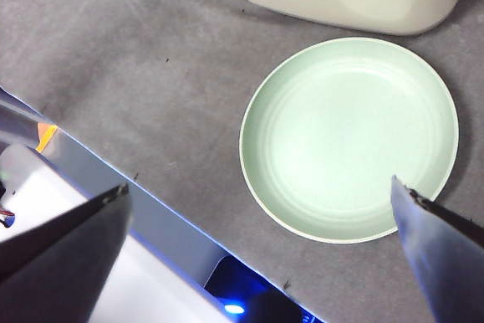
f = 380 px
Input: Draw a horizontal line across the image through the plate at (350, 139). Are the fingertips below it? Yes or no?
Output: yes
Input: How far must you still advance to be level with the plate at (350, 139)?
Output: 9 inches
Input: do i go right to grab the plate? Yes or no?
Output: yes
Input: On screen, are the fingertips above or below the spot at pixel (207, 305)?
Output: above
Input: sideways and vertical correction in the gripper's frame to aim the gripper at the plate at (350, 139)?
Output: right: 3 inches; down: 3 inches
